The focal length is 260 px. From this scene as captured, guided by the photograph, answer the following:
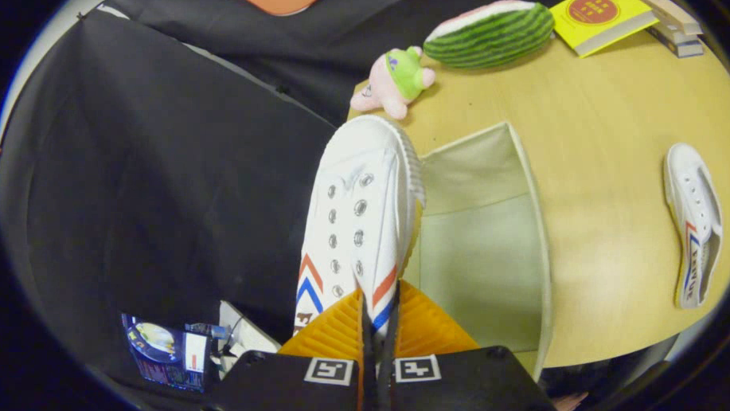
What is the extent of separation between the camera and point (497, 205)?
34.8cm

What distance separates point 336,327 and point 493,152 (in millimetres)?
245

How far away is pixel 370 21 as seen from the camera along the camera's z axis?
57.5 cm

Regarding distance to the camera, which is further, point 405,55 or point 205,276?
point 205,276

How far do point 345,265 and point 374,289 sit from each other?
27 mm

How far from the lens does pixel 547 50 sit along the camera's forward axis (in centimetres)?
32.1

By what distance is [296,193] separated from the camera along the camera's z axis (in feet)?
3.335

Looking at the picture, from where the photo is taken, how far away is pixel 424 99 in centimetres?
53.7

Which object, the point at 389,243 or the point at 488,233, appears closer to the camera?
the point at 389,243

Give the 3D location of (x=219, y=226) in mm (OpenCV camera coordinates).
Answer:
(-534, 96, 852)

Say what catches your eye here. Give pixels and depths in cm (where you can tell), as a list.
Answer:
- yellow book (600, 14)
- wooden table (604, 132)
- open storage box (485, 244): 34.5 cm
- small blue packet (162, 351)
- white canvas shoe (359, 212): 14.0 cm
- watermelon plush (490, 33): 32.8 cm

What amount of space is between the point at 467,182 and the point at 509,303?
0.197m

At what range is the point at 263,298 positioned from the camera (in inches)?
38.42

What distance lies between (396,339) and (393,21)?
81.8 cm

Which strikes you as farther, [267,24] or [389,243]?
[267,24]

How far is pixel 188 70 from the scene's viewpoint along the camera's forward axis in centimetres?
66.0

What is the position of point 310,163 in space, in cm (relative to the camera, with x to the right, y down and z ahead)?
(-22.2, -19.3, 103.6)

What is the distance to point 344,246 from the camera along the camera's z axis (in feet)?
0.473
